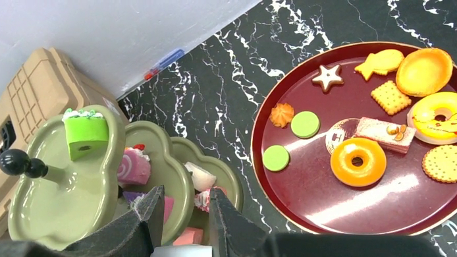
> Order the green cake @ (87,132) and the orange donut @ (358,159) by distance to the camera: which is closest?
The green cake, I think.
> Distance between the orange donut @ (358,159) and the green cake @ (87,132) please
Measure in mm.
Best guess: 358 mm.
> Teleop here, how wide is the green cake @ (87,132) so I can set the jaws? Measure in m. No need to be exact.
roughly 0.05 m
